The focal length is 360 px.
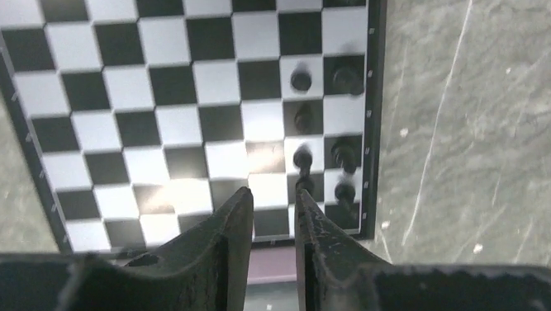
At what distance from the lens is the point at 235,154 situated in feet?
0.95

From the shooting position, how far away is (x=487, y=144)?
0.31 metres

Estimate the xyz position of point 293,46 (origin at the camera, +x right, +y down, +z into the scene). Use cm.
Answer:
(1.3, -7.9, 25.6)

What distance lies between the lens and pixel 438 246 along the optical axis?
13.94 inches

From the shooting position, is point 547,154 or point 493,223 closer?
point 547,154

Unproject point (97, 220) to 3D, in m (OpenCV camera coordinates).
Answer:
(-0.153, 0.056, 0.310)

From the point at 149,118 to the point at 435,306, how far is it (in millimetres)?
271

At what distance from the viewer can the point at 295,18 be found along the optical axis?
9.79 inches

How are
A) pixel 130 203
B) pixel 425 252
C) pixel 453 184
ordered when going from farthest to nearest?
pixel 425 252
pixel 453 184
pixel 130 203

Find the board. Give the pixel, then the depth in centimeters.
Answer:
(145, 82), 26.4 centimeters

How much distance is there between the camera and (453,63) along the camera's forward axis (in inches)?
11.08

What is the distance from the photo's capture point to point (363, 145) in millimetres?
289

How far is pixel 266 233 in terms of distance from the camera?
0.32 m

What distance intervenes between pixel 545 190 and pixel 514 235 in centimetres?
5.4

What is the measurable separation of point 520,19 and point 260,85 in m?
0.21

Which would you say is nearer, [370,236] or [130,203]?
[130,203]

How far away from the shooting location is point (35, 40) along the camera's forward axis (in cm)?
25.0

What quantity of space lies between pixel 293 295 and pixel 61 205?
0.765ft
